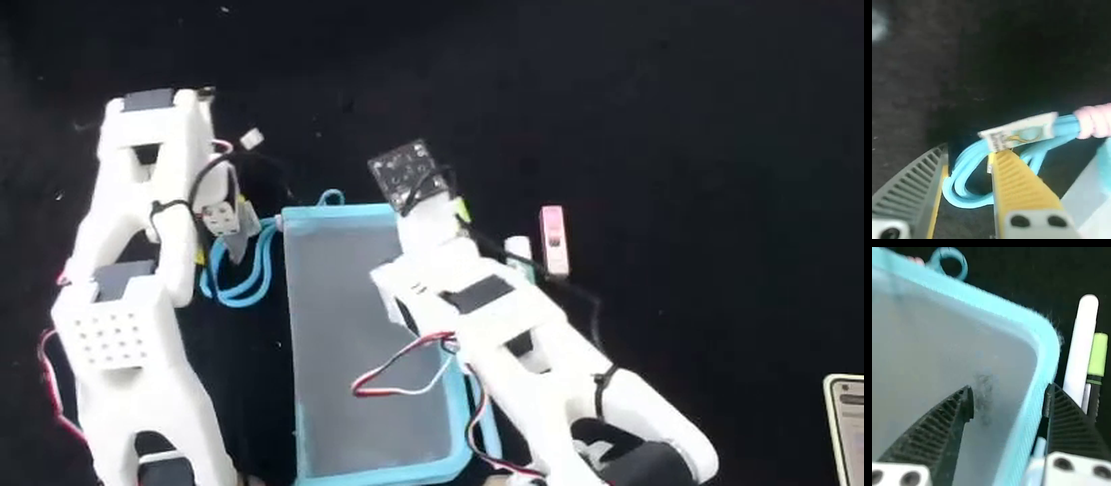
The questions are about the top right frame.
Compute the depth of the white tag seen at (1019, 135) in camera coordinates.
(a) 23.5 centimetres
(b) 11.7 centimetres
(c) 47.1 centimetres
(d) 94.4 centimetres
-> (b)
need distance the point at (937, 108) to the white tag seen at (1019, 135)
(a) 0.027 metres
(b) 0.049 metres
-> (b)
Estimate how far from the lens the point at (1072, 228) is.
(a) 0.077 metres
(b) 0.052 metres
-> (a)
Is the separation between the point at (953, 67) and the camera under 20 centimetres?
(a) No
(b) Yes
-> (b)
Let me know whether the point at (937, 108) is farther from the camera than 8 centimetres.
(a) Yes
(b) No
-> (a)
